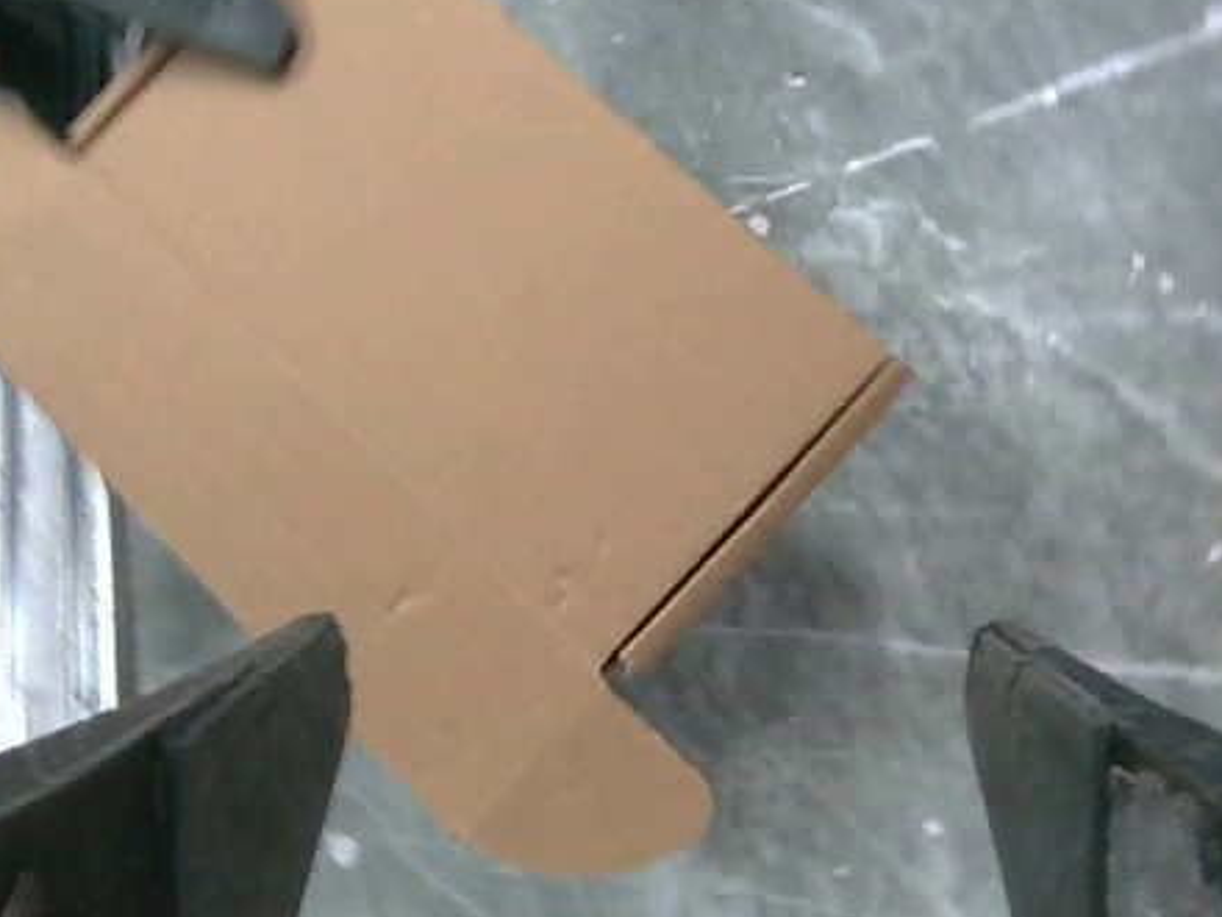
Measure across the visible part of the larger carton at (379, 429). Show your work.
Physical size ≈ 13.7 cm
Edge pixels: (218, 591), (656, 153)
Size in the image = √((656 - 218)² + (591 - 153)²) = 619 px
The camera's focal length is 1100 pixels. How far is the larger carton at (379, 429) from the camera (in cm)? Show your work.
Depth = focal length × physical size / size in the image = 1100 × 13.7 / 619 = 24.3 cm
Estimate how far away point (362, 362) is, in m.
0.239
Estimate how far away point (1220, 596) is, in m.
0.296
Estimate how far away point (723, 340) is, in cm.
23.5
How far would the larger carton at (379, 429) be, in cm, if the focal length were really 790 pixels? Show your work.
Depth = focal length × physical size / size in the image = 790 × 13.7 / 619 = 17.5 cm
